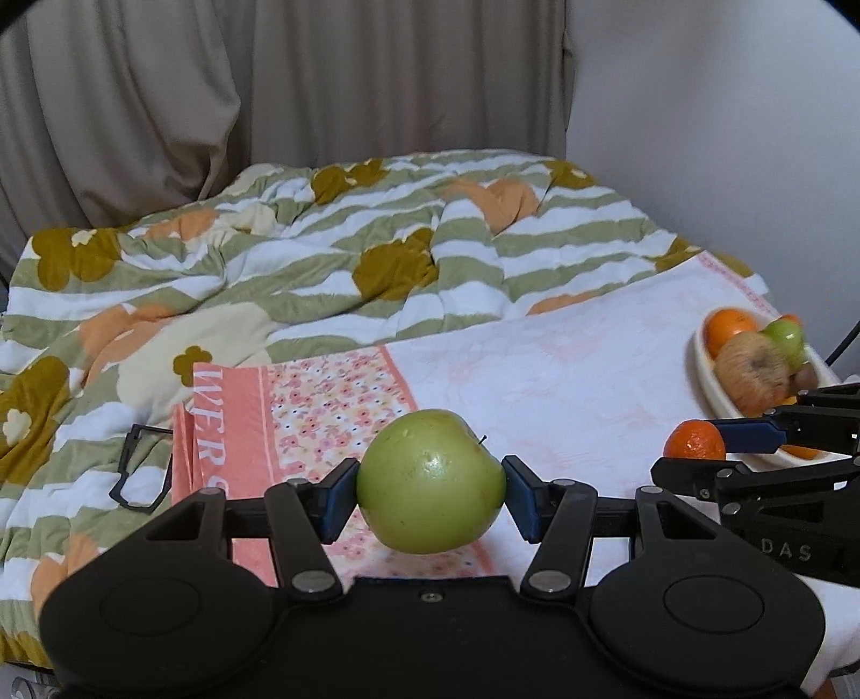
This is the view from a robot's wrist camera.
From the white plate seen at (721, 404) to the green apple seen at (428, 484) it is twenty-eight centimetres.
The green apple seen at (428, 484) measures five centimetres across.
